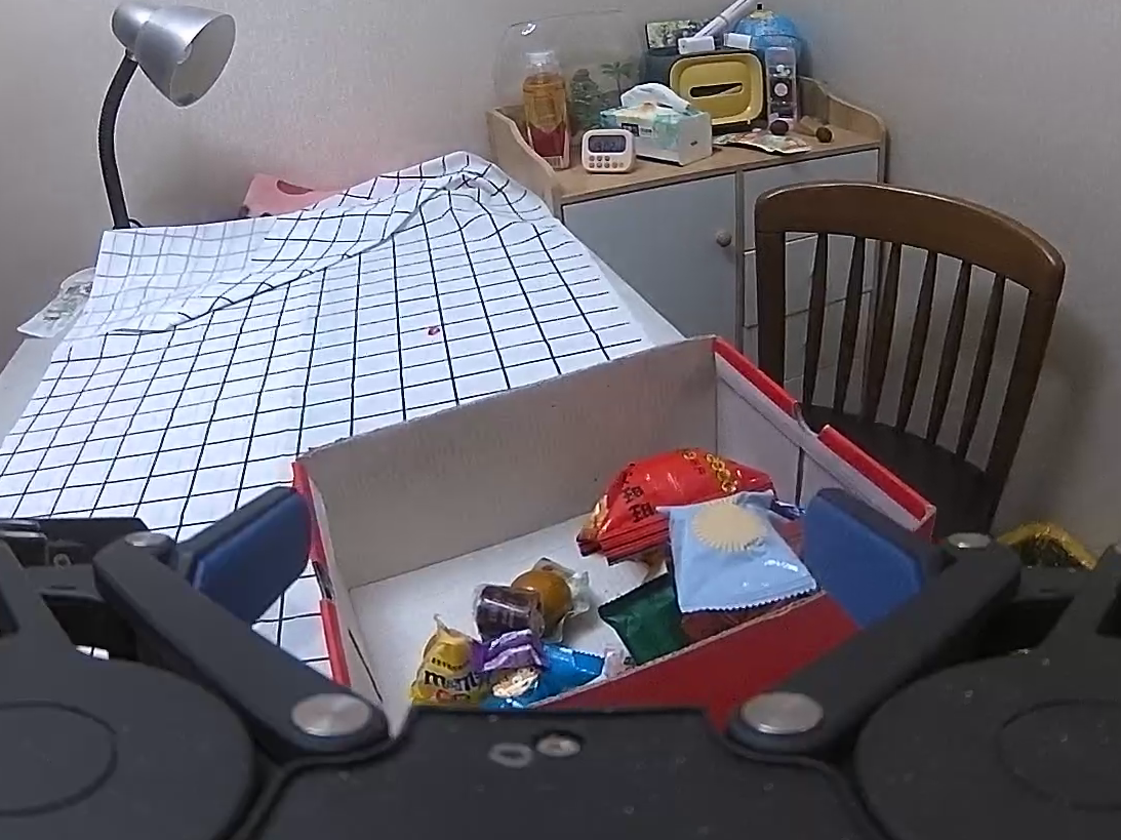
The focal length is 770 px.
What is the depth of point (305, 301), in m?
0.890
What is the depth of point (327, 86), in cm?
120.8
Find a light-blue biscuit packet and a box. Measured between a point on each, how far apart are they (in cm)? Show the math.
Light-blue biscuit packet: at (732, 560), depth ≈ 32.6 cm
Box: at (665, 134), depth ≈ 112.2 cm
Difference in the image plane ≈ 39.4 cm
Depth difference = 112.2 − 32.6 = 79.6 cm
Distance = √(difference in the image plane² + depth difference²) = √(39.4² + 79.6²) = 88.8 cm
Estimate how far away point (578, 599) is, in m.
0.418
